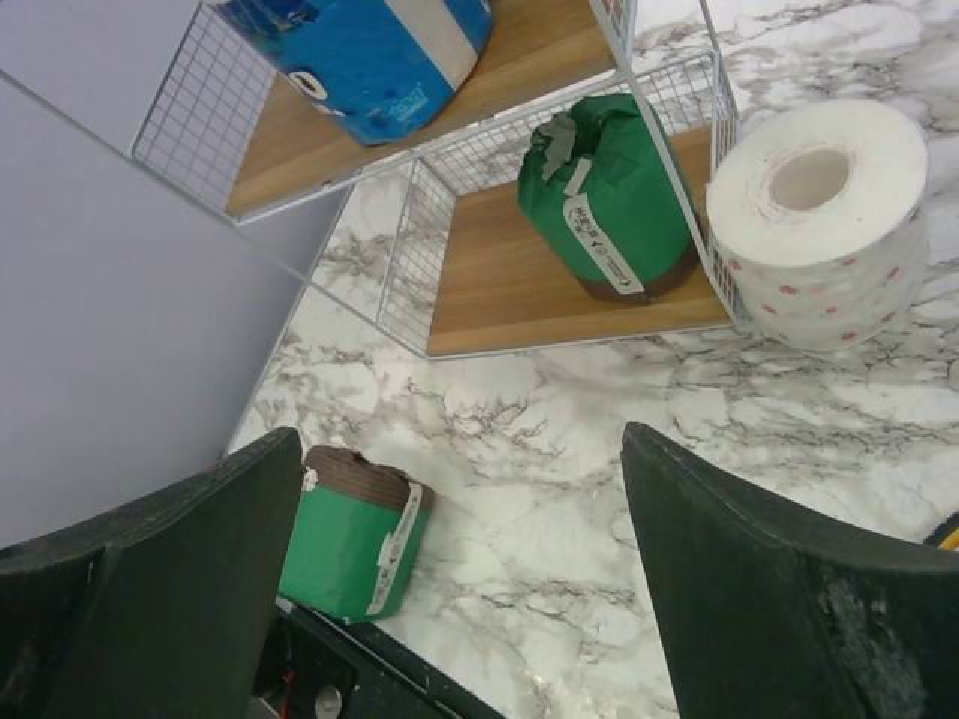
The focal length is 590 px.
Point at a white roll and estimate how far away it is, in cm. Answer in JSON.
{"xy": [817, 225], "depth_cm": 31.5}
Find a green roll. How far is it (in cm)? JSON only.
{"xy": [597, 195], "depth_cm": 38.1}
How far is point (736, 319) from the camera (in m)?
0.427
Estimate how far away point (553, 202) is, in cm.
40.2
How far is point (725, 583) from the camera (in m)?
0.086
